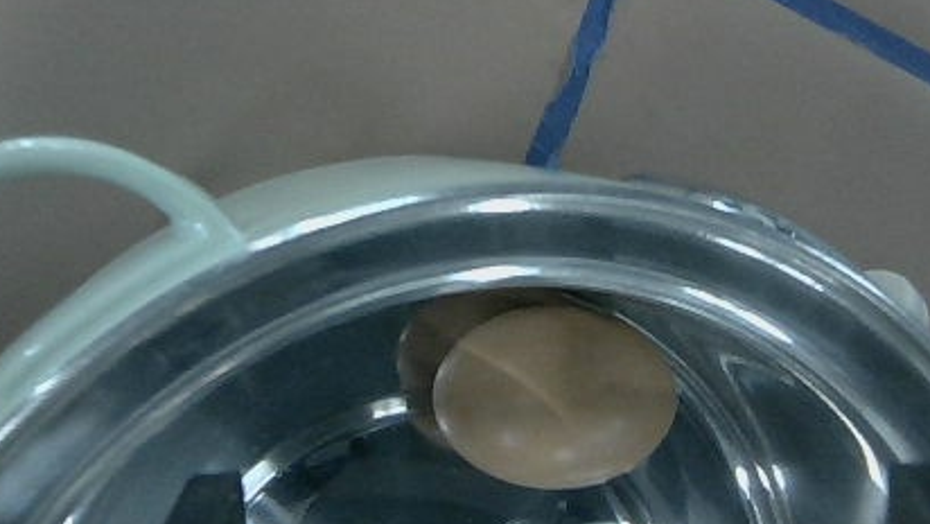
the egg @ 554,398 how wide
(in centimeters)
6.1
